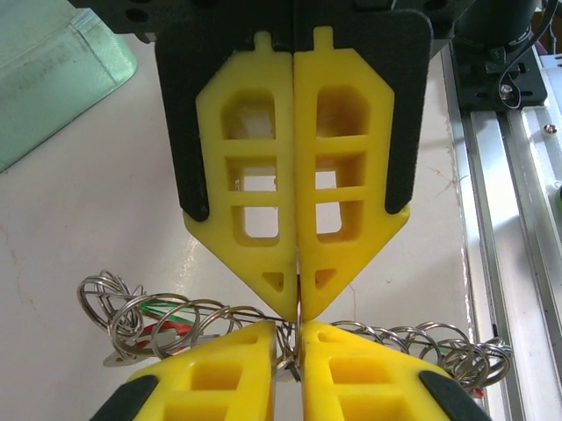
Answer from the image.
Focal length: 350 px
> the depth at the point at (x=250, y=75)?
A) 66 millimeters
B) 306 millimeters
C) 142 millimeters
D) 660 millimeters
A) 66 millimeters
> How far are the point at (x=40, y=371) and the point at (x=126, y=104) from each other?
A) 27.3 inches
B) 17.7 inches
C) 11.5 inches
C) 11.5 inches
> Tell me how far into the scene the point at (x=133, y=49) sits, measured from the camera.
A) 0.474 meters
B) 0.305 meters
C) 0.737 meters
A) 0.474 meters
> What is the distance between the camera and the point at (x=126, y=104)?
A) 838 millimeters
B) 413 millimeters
B) 413 millimeters
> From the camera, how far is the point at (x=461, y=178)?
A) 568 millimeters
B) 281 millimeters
B) 281 millimeters
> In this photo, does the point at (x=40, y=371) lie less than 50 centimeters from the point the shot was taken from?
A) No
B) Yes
B) Yes
